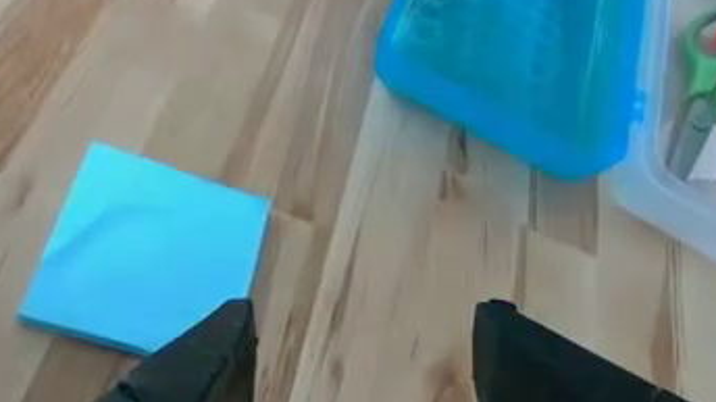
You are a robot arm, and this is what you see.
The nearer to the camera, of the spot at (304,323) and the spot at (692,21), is the spot at (304,323).
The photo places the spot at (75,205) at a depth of 25.1 cm.
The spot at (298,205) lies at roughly 29.7 cm from the camera.
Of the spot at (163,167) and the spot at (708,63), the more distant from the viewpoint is the spot at (708,63).
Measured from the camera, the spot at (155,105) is 29.5 cm away.
